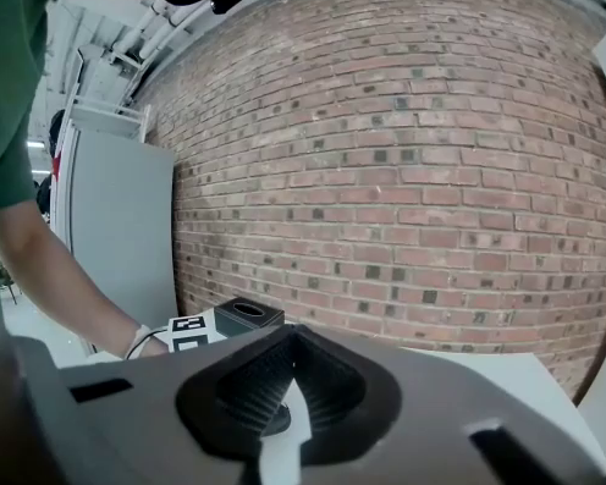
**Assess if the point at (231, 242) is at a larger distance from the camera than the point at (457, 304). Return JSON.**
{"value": true}

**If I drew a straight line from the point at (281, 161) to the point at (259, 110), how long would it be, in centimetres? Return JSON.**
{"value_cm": 27.3}

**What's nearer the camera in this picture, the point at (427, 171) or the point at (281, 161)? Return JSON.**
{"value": "point at (427, 171)"}

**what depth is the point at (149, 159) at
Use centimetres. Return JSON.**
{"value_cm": 71.3}

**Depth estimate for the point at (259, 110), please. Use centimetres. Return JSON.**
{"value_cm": 65.4}

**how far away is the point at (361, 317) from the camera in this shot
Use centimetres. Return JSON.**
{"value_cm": 57.8}

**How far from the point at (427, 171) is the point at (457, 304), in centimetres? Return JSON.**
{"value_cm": 40.4}

